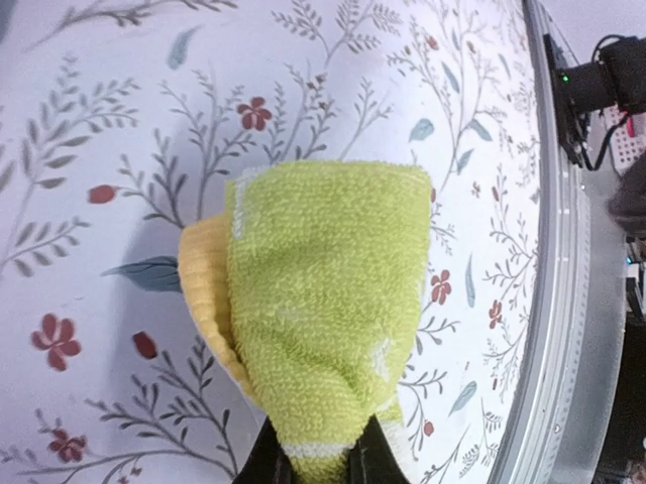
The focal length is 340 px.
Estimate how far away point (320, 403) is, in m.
0.06
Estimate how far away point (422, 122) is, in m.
0.17
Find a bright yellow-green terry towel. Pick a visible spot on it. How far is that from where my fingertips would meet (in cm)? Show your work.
Where the fingertips would meet: pixel (321, 411), depth ≈ 9.4 cm
Bright yellow-green terry towel: pixel (324, 272), depth ≈ 7.3 cm
Ahead = object depth − fingertip depth = 7.3 − 9.4 = -2.1 cm
Right of the fingertips ≈ 0.1 cm
Down from the fingertips ≈ -4.4 cm
Straight-line distance = √(ahead² + right² + down²) = √((-2.1)² + 0.1² + (-4.4)²) = 4.9 cm
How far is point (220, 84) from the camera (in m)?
0.12
